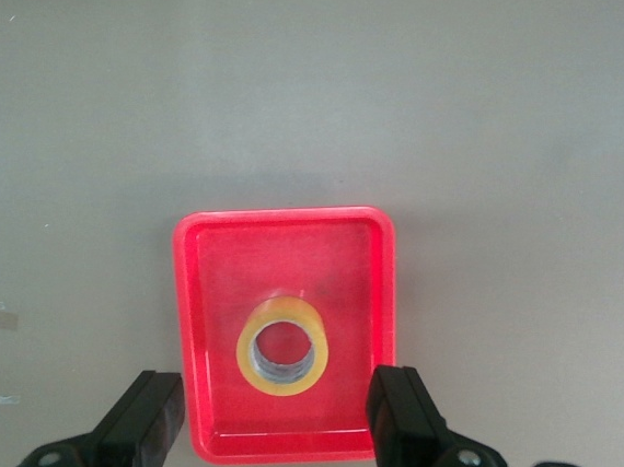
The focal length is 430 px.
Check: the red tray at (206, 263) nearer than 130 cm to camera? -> Yes
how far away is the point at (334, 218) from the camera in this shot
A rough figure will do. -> Around 52 cm
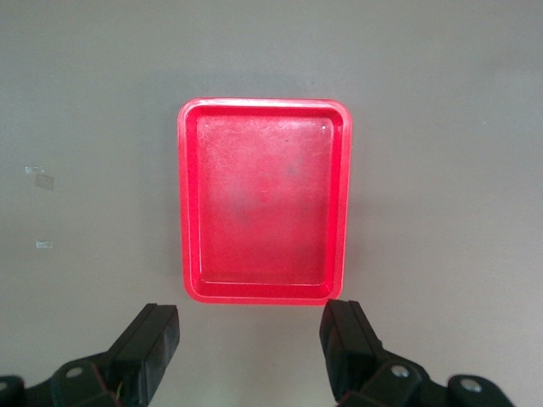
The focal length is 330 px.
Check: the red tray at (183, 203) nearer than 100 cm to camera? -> Yes
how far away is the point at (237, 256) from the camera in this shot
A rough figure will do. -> Around 57 cm
